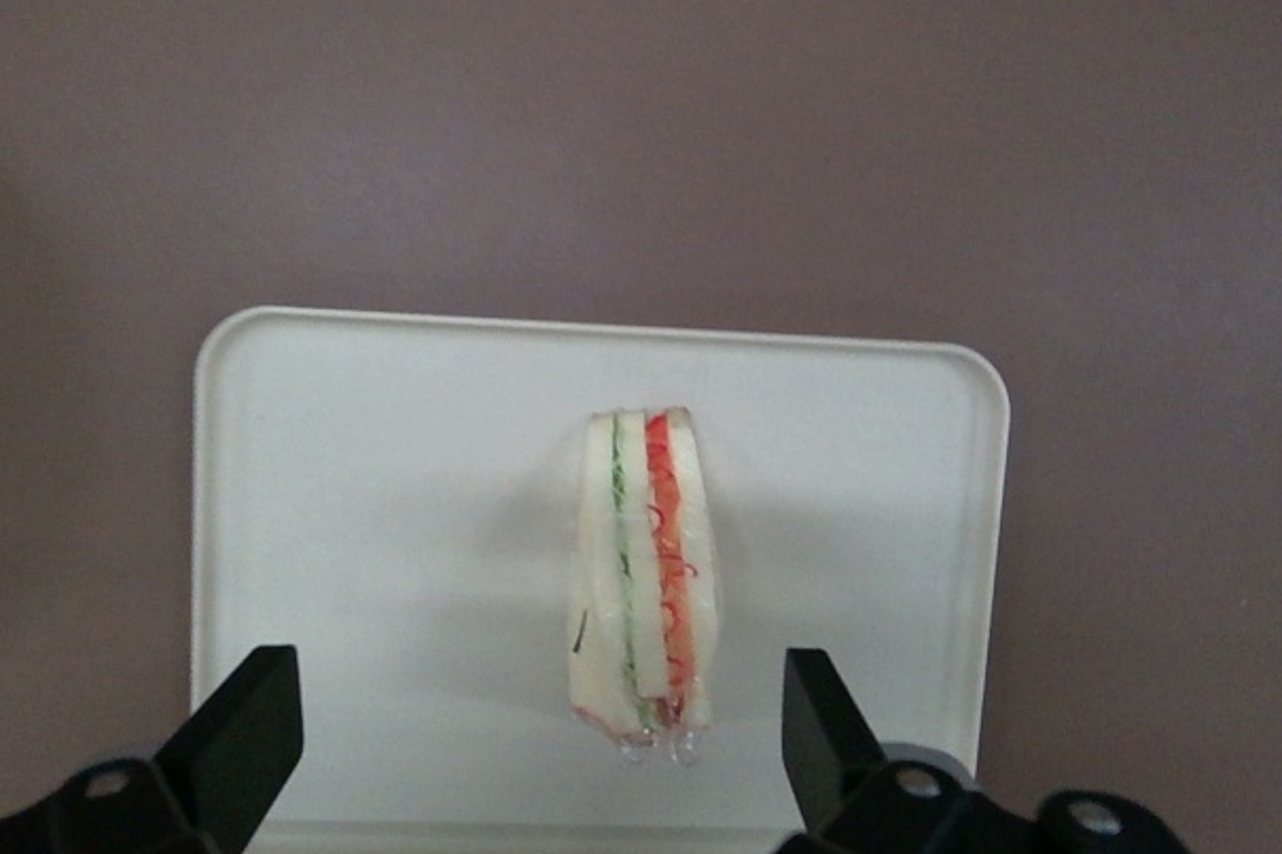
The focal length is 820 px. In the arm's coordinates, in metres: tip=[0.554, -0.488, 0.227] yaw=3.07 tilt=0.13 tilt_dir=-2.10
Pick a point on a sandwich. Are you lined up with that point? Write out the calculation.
Sandwich: pixel (645, 579)
Going straight down, the gripper lands at: (555, 484)
Offset right in the image ≈ 0.036 m
Offset up in the image ≈ -0.030 m
Image right, in the arm's axes = (cos(yaw), sin(yaw)) = (cos(3.07), sin(3.07)) = (-0.997, 0.072)
Image up, in the arm's axes = (-sin(yaw), cos(yaw)) = (-0.072, -0.997)
Move = offset right × image right + offset up × image up = 0.036 × (-0.997, 0.072) + (-0.030) × (-0.072, -0.997) = (-0.034, 0.033) m
Target = tip + move = (0.554, -0.488) + (-0.034, 0.033) = (0.520, -0.455) m
Length of the move = √((-0.034)² + 0.033²) = 0.047 m
Lined up (within 0.02 m)? 0.047 ≥ 0.02, so no
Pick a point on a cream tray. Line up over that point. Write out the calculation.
Cream tray: pixel (350, 516)
Going straight down, the gripper lands at: (555, 484)
Offset right in the image ≈ -0.096 m
Offset up in the image ≈ -0.013 m
Image right, in the arm's axes = (cos(yaw), sin(yaw)) = (cos(3.07), sin(3.07)) = (-0.997, 0.072)
Image up, in the arm's axes = (-sin(yaw), cos(yaw)) = (-0.072, -0.997)
Move = offset right × image right + offset up × image up = -0.096 × (-0.997, 0.072) + (-0.013) × (-0.072, -0.997) = (0.097, 0.006) m
Target = tip + move = (0.554, -0.488) + (0.097, 0.006) = (0.651, -0.482) m
Length of the move = √(0.097² + 0.006²) = 0.097 m
Lined up to begin with (within 0.02 m)? 0.097 ≥ 0.02, so no
